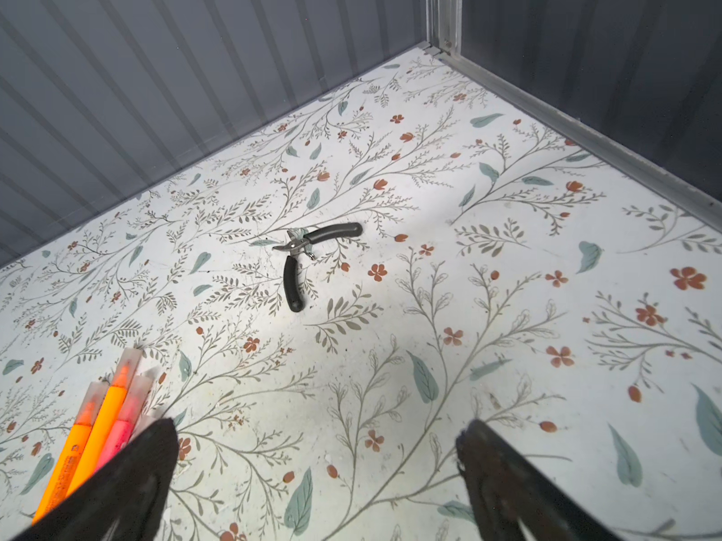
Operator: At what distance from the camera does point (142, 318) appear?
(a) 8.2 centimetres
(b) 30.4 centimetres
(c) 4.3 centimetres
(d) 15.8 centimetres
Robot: (b)
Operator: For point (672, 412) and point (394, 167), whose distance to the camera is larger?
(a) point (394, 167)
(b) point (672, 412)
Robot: (a)
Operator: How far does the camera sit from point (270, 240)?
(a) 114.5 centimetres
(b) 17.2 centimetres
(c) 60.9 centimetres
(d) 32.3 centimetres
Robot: (d)
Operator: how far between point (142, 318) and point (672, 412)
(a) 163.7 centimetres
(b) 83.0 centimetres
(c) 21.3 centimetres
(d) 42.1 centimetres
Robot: (d)
